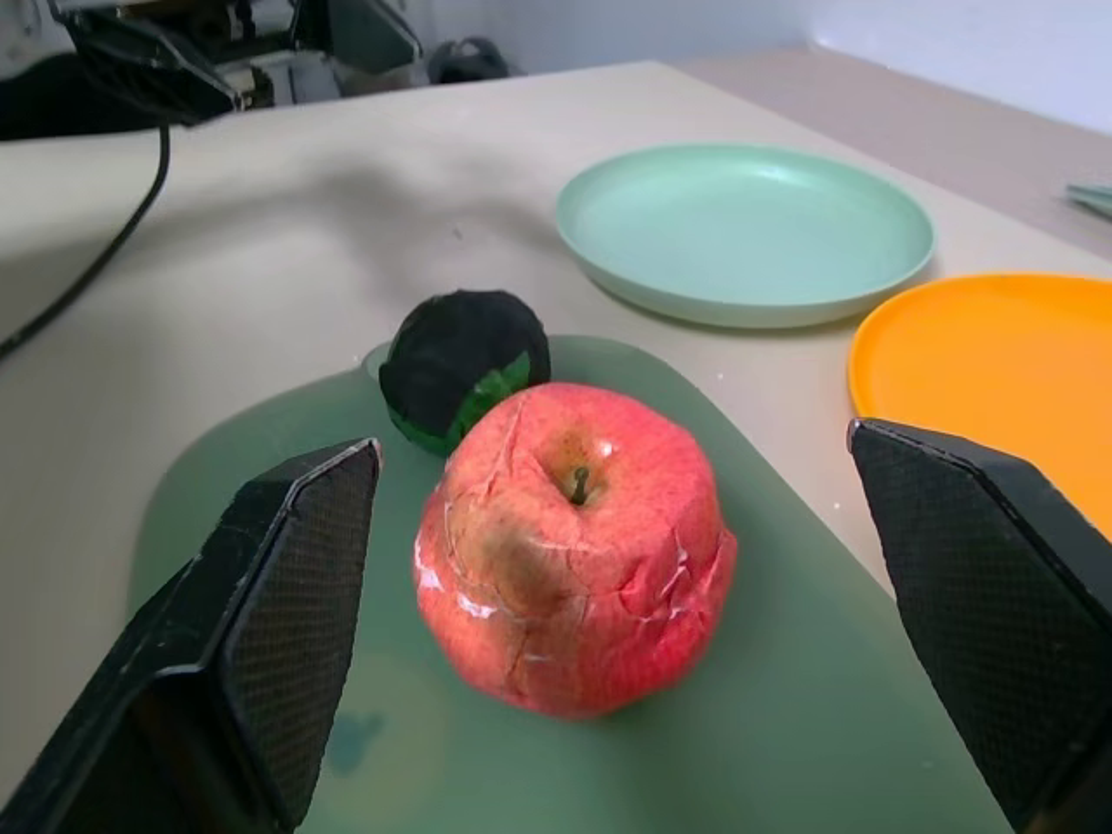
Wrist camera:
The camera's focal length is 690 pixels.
how wide would u say the apple is

Somewhere near 2.9 in.

Estimate how far from the lens the apple is.

I'd estimate 5.6 in.

